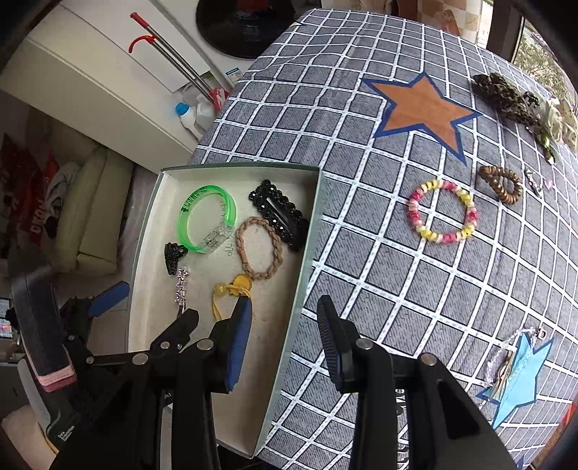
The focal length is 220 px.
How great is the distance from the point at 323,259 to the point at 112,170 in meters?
1.274

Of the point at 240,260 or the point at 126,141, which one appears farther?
the point at 126,141

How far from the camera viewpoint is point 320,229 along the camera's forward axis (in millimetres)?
203

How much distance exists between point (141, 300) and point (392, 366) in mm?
300

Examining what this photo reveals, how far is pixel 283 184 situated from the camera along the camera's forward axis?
22.1 centimetres

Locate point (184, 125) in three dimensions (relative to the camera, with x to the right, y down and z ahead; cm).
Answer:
(-48.2, -59.1, 89.5)

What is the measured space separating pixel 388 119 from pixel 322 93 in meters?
0.092

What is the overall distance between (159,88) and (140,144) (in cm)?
29.7

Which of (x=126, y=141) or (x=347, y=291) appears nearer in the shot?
(x=347, y=291)

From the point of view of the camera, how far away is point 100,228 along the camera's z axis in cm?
83.5

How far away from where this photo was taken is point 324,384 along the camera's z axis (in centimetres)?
17.7

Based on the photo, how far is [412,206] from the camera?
173 millimetres

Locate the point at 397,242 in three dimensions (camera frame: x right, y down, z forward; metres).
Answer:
(0.101, -0.003, 0.179)

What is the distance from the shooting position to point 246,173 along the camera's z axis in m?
0.222

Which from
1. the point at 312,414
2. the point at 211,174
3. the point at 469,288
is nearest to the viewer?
the point at 469,288

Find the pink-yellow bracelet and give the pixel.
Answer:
[443,211]

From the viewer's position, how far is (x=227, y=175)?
0.233 meters

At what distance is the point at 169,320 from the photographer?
24.2 cm
